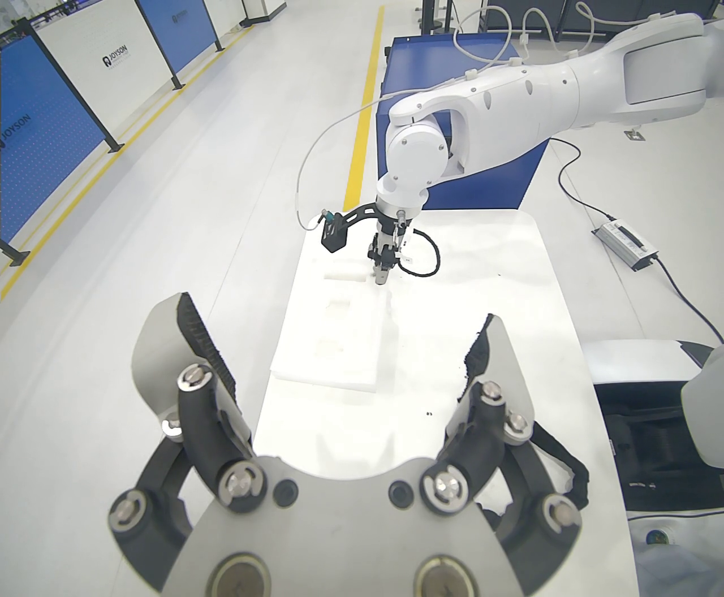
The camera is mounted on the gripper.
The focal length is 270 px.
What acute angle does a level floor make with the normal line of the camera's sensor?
About 56 degrees.
